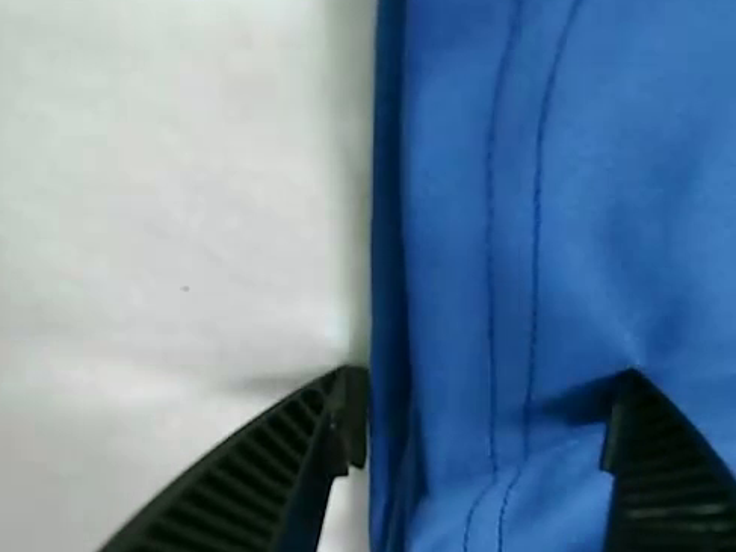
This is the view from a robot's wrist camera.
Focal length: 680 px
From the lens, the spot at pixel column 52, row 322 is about 10.8 cm away.
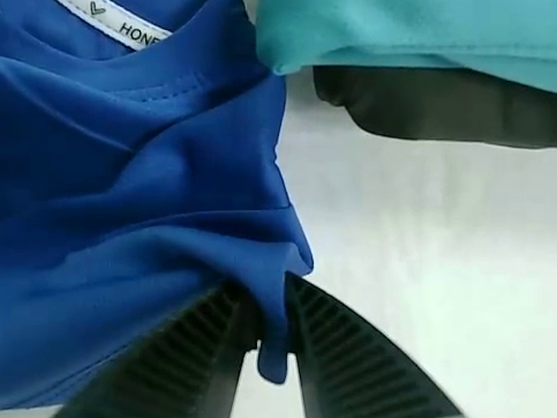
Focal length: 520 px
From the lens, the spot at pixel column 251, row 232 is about 15.0 cm away.
